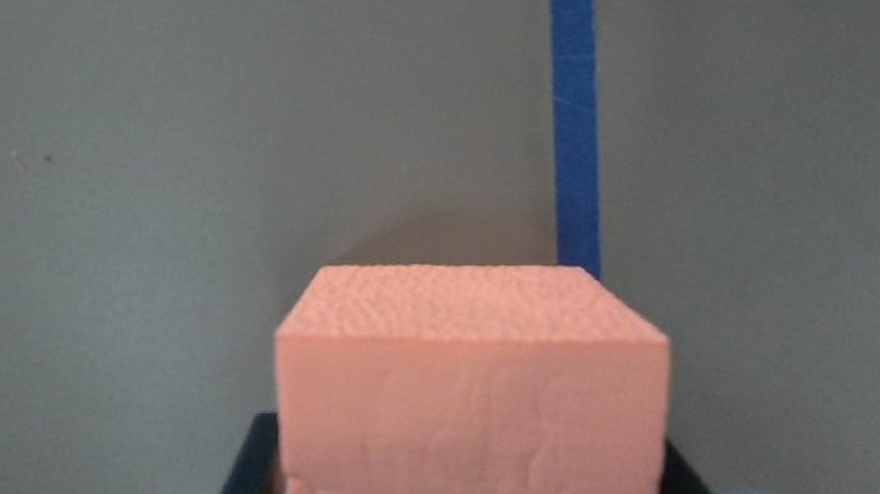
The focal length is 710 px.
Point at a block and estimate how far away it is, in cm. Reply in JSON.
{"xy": [472, 404], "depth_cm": 10.7}
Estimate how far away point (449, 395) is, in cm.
10.7
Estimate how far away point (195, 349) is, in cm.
16.8
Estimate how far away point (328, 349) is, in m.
0.107
